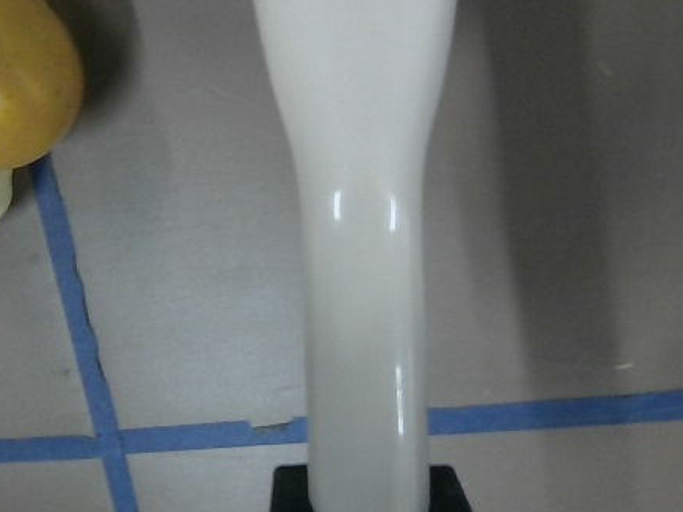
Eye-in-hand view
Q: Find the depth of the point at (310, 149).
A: Approximately 5.2 in.
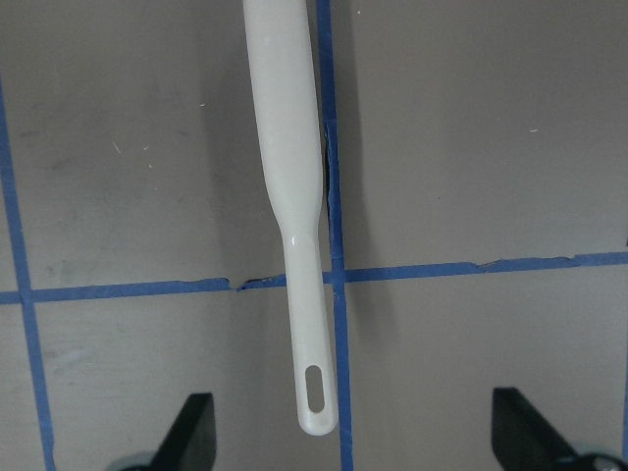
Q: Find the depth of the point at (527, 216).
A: Approximately 13.9 in.
